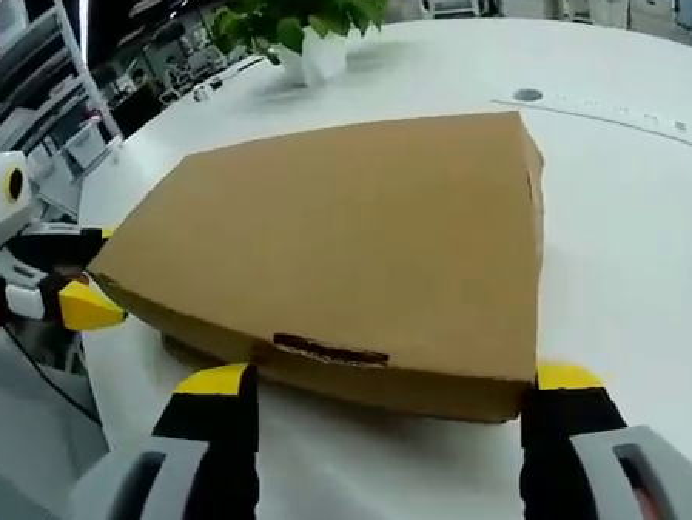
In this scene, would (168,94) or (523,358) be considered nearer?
(523,358)

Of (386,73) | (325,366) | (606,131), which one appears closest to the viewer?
(325,366)

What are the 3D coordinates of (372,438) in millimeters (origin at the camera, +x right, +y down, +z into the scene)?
(12, 100, 162)

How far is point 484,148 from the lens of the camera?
13.6 centimetres

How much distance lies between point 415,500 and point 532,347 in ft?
0.381

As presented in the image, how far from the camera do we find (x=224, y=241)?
16.1 centimetres

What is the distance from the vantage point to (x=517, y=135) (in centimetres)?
13.6

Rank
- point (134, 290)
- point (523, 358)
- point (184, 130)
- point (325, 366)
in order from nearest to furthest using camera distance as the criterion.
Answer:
point (523, 358), point (325, 366), point (134, 290), point (184, 130)

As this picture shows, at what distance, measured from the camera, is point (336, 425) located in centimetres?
17.4

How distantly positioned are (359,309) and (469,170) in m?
0.077

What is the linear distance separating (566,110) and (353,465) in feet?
1.335

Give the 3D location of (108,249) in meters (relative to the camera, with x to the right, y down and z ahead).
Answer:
(-0.187, -0.002, 0.205)

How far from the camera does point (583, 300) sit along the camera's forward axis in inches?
6.37

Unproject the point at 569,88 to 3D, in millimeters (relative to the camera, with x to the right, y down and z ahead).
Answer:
(297, -226, 315)

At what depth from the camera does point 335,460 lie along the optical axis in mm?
160

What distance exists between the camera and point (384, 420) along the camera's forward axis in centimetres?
16.7

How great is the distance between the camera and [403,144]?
0.526 feet

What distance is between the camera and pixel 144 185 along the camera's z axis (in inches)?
23.42

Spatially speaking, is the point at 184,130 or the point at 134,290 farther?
the point at 184,130

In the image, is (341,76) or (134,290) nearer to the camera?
(134,290)

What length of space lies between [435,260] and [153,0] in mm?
7019

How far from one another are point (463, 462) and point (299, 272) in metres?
0.125

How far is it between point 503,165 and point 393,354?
9.3 cm
